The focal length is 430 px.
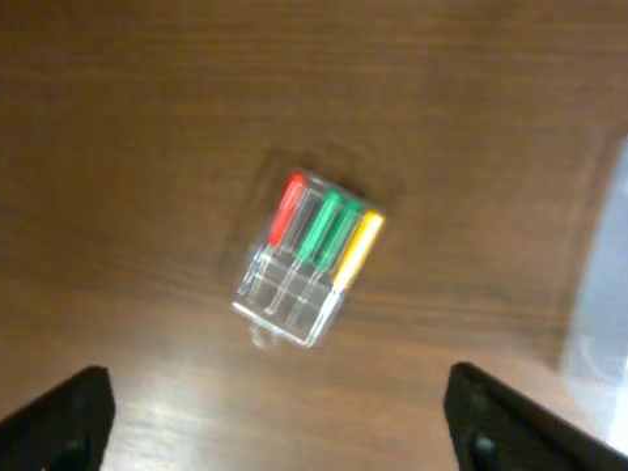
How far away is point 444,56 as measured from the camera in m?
0.271

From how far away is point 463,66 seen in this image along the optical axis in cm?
27.0

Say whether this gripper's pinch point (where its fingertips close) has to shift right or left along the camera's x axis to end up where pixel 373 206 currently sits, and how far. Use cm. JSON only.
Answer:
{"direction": "right", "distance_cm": 4.8}

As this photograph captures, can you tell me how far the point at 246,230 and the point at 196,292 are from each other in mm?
65

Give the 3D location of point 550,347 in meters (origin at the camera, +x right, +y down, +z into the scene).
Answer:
(0.154, 0.073, 0.288)

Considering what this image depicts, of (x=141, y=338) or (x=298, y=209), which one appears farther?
(x=141, y=338)

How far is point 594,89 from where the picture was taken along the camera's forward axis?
0.261m

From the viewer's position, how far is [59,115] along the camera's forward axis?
12.64 inches

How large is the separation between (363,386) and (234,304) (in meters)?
0.113

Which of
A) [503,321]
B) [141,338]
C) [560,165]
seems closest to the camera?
[560,165]

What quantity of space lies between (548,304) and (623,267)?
0.047 metres

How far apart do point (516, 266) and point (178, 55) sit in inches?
10.72

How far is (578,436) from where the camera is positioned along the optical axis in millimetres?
65

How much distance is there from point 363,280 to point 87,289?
22.8 centimetres

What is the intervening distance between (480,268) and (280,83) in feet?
0.599

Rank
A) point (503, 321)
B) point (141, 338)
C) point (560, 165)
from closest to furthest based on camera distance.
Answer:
point (560, 165) < point (503, 321) < point (141, 338)

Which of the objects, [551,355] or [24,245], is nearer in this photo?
[551,355]

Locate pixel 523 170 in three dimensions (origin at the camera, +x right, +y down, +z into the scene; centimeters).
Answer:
(13.0, -4.0, 27.4)

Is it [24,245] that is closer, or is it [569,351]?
[569,351]

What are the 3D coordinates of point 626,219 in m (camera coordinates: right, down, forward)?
(0.188, -0.010, 0.269)

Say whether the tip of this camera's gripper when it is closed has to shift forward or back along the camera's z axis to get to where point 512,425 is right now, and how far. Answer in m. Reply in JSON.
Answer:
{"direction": "back", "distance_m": 0.024}

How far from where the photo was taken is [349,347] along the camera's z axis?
0.311 meters

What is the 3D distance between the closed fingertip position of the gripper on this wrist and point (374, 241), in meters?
0.209

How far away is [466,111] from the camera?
27.4cm

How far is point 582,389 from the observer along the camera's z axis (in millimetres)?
289

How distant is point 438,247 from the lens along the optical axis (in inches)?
11.40

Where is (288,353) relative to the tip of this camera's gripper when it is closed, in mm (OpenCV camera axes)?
(-12, 55, 225)
